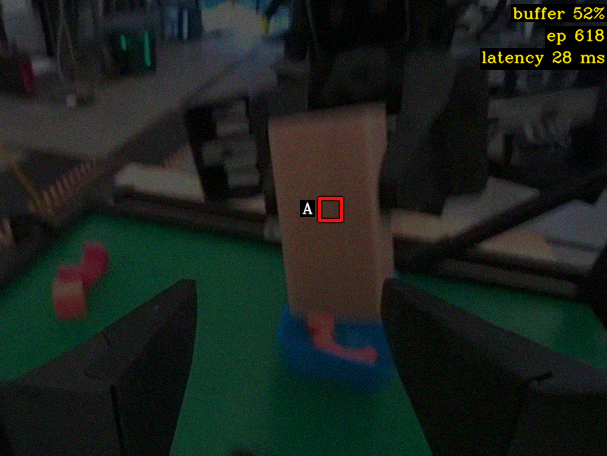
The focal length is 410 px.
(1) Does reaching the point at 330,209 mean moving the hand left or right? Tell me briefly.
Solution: Right, no doubt.
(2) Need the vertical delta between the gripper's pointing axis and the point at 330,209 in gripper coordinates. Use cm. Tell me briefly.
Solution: 2.0 centimeters up relative to the gripper axis.
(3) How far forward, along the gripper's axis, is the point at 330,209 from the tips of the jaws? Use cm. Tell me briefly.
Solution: About 1.9 centimeters.
